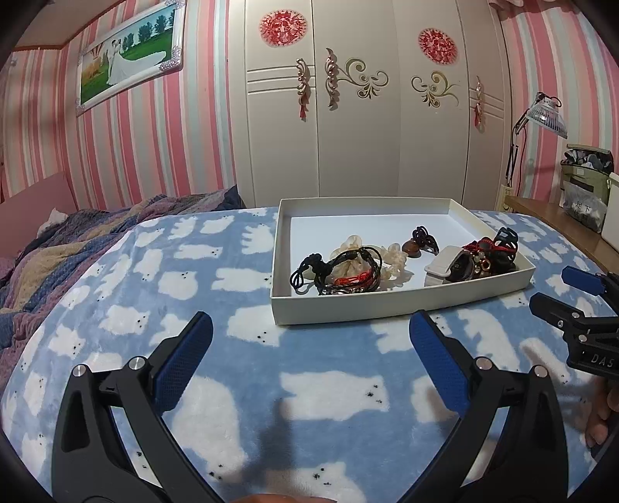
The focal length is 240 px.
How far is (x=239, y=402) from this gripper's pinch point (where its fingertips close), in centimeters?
8.9

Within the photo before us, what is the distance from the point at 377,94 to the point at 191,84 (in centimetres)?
133.5

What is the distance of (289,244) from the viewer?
1.081 ft

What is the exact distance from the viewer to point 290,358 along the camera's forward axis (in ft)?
0.570

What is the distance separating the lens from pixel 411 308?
0.203 m

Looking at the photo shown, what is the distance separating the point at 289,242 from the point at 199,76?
1732mm

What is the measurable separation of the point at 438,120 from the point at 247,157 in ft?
3.148

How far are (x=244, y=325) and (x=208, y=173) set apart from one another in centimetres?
171.7

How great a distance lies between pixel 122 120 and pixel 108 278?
203.1 centimetres

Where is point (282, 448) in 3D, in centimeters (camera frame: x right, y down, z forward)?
(-1.6, 12.4, 10.8)

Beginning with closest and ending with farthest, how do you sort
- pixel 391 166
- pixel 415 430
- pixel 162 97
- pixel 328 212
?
pixel 415 430 < pixel 328 212 < pixel 391 166 < pixel 162 97

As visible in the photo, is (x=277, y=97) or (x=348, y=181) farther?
(x=348, y=181)

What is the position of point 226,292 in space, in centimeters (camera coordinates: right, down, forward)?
(-8.8, 4.8, 24.2)

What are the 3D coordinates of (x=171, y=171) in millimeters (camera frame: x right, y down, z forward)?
(-1092, -602, 1611)

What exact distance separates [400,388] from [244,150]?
1107 mm

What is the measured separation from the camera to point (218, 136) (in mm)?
1502

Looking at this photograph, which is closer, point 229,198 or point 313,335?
point 313,335

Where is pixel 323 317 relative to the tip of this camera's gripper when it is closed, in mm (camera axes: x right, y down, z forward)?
(12, 26, 69)

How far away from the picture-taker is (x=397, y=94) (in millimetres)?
902

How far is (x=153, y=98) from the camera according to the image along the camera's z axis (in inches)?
51.42

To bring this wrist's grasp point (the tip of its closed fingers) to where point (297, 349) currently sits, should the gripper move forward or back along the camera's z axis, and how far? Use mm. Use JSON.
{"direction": "forward", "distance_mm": 50}

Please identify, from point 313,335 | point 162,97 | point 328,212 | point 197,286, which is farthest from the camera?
point 162,97

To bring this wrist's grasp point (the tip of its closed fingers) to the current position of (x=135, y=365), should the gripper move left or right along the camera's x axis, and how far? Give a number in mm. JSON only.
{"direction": "left", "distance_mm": 57}

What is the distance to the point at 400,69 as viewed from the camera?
83.8 cm

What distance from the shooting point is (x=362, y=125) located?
97.9cm

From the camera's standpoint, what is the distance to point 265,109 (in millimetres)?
938
